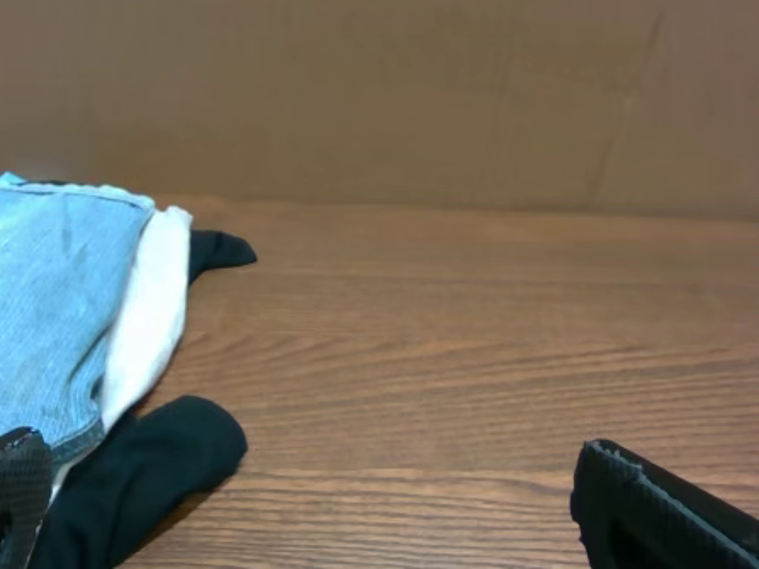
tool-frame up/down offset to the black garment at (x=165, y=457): 5.2 inches down
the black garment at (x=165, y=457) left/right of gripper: left
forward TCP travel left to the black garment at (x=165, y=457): 5.1 inches
